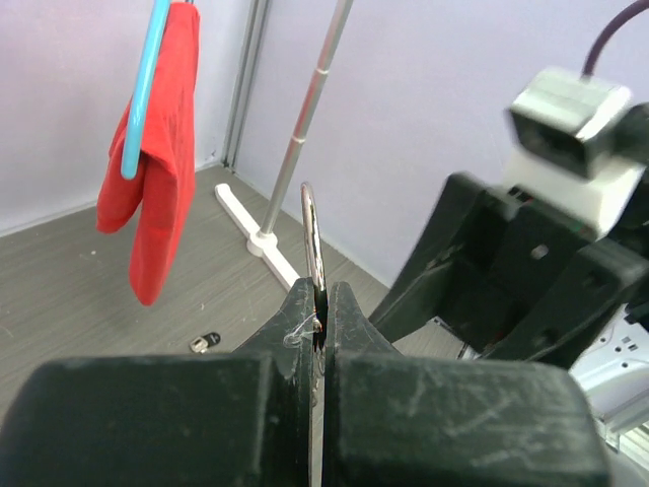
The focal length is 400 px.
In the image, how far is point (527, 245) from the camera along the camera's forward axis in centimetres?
20.0

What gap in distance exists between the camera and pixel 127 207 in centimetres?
38.9

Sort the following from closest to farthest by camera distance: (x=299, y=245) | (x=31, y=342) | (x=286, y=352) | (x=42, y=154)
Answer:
(x=286, y=352) → (x=31, y=342) → (x=42, y=154) → (x=299, y=245)

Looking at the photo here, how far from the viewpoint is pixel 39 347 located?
0.530 meters

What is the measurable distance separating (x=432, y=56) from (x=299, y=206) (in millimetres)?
441

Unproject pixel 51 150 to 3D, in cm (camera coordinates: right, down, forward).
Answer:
(-44.9, -15.5, 64.4)

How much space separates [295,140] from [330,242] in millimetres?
310

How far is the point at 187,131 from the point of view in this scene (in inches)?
20.25

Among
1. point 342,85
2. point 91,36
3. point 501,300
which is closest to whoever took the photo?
point 501,300

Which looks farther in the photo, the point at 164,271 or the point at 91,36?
the point at 91,36

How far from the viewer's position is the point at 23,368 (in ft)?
1.657

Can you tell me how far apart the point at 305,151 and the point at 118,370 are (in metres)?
0.900

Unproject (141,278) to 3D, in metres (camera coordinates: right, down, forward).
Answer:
(-0.214, 0.039, 0.462)

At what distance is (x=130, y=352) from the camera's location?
0.565m

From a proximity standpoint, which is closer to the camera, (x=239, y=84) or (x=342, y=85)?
(x=342, y=85)

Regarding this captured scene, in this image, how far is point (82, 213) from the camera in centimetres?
73.0

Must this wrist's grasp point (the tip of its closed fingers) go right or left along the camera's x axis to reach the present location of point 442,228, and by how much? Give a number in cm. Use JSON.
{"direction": "right", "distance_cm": 6.6}

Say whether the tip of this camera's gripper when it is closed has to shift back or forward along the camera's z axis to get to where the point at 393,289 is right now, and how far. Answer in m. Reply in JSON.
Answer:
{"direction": "forward", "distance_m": 0.072}

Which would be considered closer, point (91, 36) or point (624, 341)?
point (624, 341)

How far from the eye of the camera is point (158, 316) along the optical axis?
62.4 centimetres

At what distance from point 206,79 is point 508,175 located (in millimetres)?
772

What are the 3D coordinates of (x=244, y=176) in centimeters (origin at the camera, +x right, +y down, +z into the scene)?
(-20.8, -18.0, 103.5)

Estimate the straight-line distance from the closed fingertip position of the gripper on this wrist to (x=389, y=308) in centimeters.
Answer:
8.0

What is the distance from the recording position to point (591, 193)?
18.2cm

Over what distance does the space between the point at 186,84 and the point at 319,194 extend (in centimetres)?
51.7

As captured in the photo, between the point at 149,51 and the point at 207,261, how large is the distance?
47.4 cm

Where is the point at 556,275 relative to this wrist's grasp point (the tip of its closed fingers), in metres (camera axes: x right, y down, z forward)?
(0.114, -0.002, 0.041)
